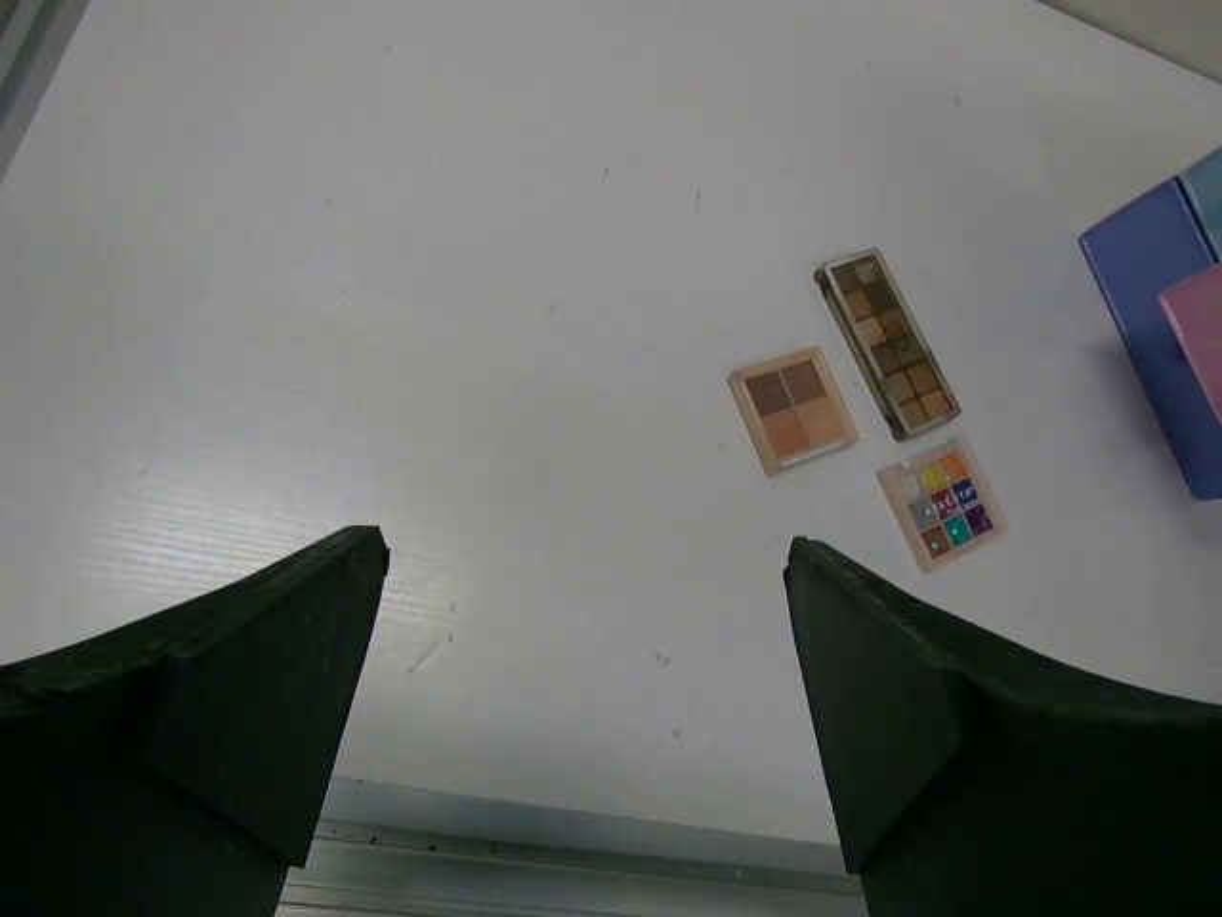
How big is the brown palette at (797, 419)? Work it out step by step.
True span ≈ 6.6 cm
Edges: (773, 360), (813, 457)
Apparent span = sqrt((813 - 773)^2 + (457 - 360)^2) = 105 px
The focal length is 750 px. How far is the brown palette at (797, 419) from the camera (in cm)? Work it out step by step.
Depth = focal length * true span / apparent span = 750 * 6.6 / 105 = 47.1 cm
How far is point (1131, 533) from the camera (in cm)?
52.7
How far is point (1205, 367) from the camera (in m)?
0.47
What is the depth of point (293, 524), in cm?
37.6
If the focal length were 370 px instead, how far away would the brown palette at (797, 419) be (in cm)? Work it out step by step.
Depth = focal length * true span / apparent span = 370 * 6.6 / 105 = 23.3 cm
